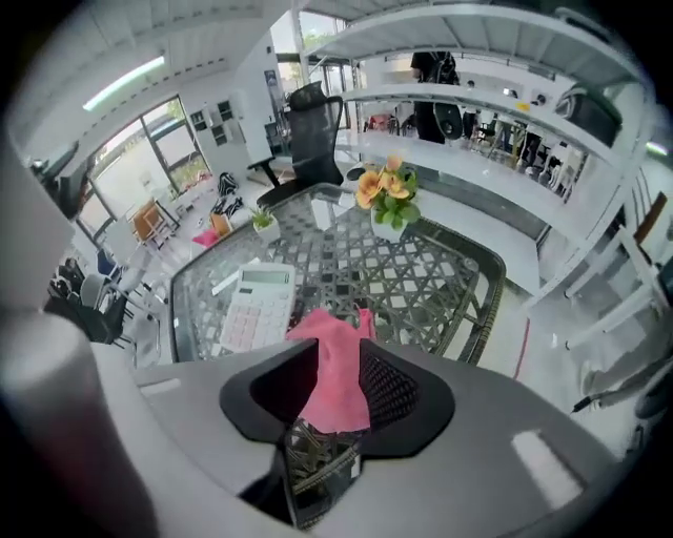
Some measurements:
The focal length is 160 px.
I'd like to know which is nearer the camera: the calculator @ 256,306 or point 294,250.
calculator @ 256,306
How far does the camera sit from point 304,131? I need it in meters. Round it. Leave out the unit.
0.95
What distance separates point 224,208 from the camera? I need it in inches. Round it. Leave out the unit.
60
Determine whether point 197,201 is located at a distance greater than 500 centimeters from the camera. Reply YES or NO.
NO
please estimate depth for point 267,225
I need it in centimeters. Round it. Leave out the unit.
35
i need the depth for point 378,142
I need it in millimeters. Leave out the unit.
1090
